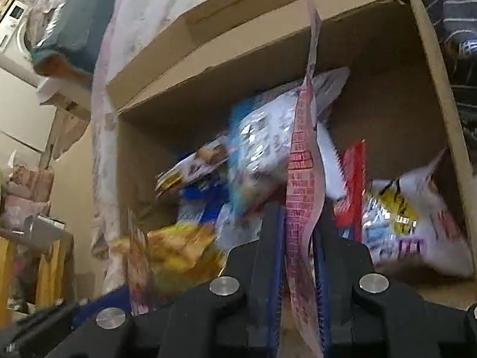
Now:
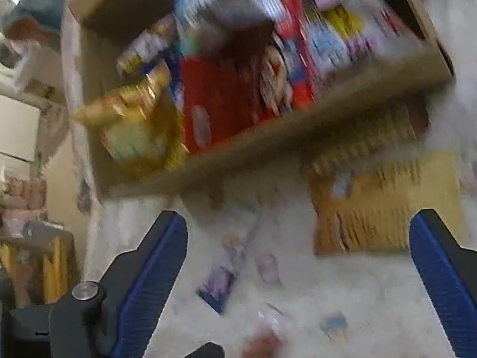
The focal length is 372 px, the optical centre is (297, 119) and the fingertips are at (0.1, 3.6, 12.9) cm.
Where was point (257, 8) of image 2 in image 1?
[319, 185]
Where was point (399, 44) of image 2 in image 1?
[448, 249]
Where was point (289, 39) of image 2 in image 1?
[345, 226]
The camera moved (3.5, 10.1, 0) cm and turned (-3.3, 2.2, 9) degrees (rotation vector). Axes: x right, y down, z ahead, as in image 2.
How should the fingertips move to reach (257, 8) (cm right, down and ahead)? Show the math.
Match in image 1: (319, 185)
Lens distortion: small
Corrected for the turn = (319, 185) rotated by (3.3, -2.2, -9) degrees = (313, 160)
Shift in y = 160 - 8 = 152 px
Pixels from centre = 160 - 119 = 41 px
Depth = (focal length · move down - pixels from centre · move ahead) / shift = (372 · 10.1 - 41 · 0) / 152 = (3757.2 - 0) / 152 = 3757.2 / 152 = 24.7 cm
Right of the camera ≈ -2.8 cm
Down from the camera ≈ -7.7 cm
From the fingertips = (right, down, depth) - fingertips = (-2.8, -7.7, 24.7) - (0.1, 3.6, 12.9) = (-2.9, -11.3, 11.8) cm
Is that point where the fingertips would close? no
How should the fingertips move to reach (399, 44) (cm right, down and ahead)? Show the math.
Match in image 1: (448, 249)
Lens distortion: too large to triangulate
Depth by eye ≈ 22.0 cm
Right of the camera ≈ 6.3 cm
Down from the camera ≈ -4.6 cm
From the fingertips = (right, down, depth) - fingertips = (6.3, -4.6, 22.0) - (0.1, 3.6, 12.9) = (6.2, -8.2, 9.1) cm
Is that point where the fingertips would close? no
